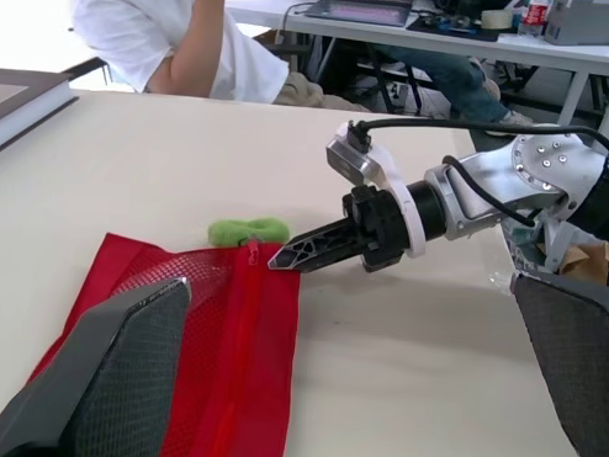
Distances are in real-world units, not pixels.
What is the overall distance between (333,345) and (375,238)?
0.274ft

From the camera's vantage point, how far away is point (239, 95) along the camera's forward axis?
3.556ft

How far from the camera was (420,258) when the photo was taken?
16.84 inches

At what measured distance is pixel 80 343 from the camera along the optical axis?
0.070 m

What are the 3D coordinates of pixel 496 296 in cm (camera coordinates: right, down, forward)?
(15.8, 5.6, 39.1)

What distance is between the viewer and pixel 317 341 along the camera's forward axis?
34.7 centimetres

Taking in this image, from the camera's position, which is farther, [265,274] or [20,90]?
[20,90]

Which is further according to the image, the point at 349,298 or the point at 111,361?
the point at 349,298

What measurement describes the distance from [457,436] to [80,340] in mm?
278

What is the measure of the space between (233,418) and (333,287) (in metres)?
0.147

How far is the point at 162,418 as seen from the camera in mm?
84

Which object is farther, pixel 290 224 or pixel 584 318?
pixel 290 224

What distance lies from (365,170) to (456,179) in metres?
0.066

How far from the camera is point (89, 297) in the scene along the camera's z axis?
0.357 m

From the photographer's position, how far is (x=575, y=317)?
0.080 metres

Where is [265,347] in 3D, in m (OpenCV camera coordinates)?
(-0.026, 0.082, 0.323)

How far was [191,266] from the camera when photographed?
379 millimetres

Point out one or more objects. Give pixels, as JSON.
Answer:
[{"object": "green fluffy ring", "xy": [247, 230]}]
